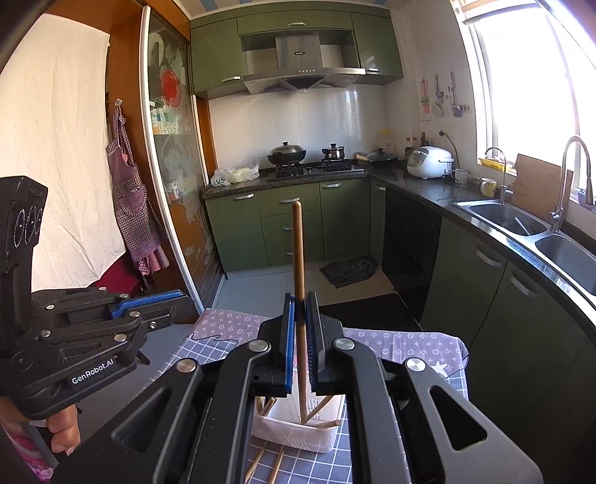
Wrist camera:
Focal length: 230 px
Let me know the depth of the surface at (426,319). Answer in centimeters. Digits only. 107.4
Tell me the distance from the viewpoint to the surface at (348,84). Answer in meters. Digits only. 1.706
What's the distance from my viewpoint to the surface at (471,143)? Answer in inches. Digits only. 41.5
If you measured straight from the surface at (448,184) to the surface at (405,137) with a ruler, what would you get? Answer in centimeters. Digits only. 79.5
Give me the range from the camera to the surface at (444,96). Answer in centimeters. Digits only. 112.8
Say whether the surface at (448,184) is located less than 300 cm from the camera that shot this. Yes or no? Yes.
